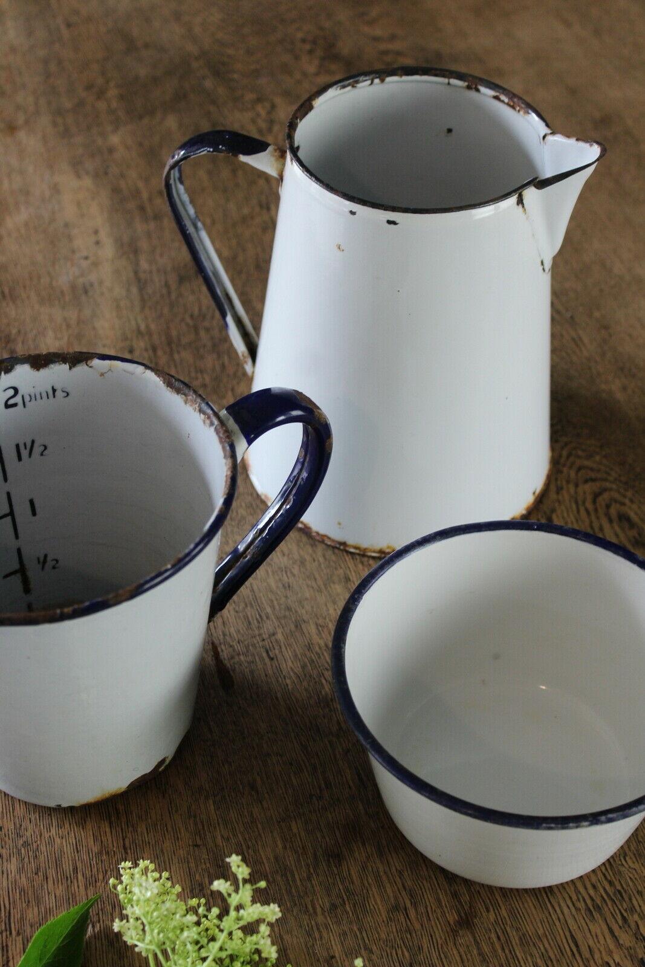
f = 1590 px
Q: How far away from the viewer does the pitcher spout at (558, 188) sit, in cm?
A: around 69 cm
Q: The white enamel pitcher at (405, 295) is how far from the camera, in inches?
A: around 27 in
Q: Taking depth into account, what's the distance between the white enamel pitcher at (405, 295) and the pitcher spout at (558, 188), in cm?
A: around 8 cm
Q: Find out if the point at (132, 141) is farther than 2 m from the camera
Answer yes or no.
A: no
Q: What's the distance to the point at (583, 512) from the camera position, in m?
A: around 0.79 m
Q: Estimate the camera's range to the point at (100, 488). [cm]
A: around 70 cm
